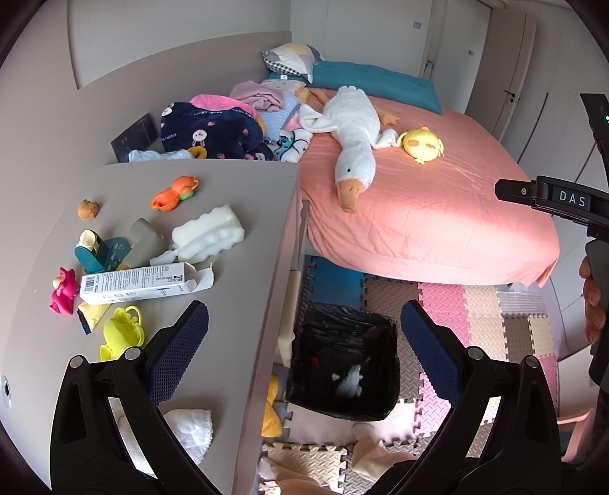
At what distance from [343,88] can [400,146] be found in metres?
0.449

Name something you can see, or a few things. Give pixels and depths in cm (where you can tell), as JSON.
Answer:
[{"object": "grey table", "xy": [236, 289], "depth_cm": 23.3}, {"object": "black-lined trash bin", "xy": [343, 366], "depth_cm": 80.1}, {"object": "goose plush", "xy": [354, 133], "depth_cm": 83.9}, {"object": "yellow scrap", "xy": [91, 312]}, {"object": "pink bed", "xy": [438, 221], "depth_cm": 77.9}, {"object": "white foam block", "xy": [208, 234], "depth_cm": 23.9}]

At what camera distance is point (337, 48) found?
6.505 ft

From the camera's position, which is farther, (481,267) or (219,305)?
(481,267)

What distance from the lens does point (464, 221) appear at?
76.9 centimetres

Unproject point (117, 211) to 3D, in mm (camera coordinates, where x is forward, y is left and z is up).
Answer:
(298, 315, 53)

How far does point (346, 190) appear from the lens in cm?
71.8

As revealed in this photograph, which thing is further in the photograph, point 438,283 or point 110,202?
point 438,283

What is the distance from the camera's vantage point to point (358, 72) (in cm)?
143.4

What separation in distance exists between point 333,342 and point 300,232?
465 mm

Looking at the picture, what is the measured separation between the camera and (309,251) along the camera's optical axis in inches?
39.42

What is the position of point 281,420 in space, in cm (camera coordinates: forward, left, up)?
(69.8, 9.0, -66.8)

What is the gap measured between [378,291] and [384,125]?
34.93 inches

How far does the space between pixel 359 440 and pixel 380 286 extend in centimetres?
70.8

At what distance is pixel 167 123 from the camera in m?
0.512

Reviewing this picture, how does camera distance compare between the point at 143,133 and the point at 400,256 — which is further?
the point at 400,256

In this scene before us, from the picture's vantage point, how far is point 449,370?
0.195ft

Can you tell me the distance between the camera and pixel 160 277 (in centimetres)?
20.4
